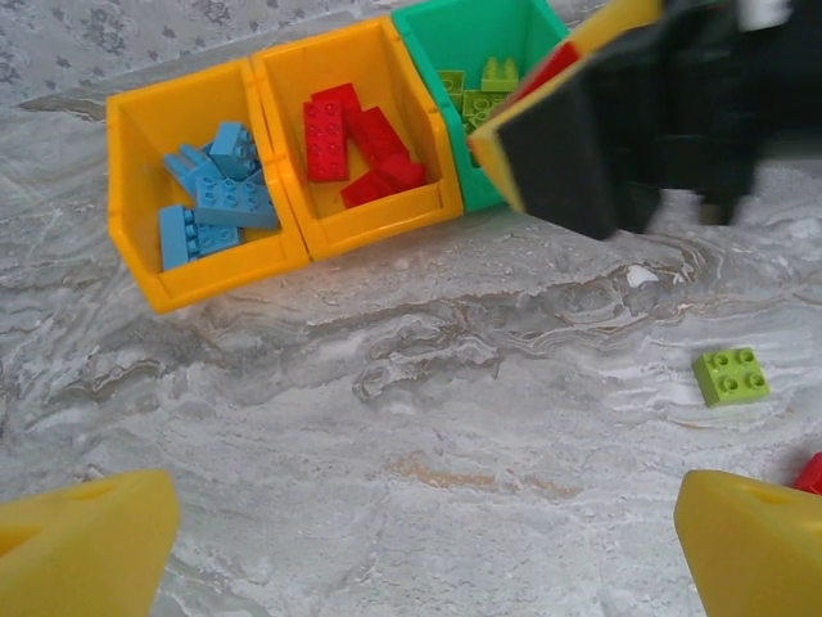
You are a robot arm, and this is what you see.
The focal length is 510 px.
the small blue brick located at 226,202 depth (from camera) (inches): 15
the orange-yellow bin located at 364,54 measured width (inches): 5
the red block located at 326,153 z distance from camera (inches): 16
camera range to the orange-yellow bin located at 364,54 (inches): 17
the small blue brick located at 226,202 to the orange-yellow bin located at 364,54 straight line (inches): 7
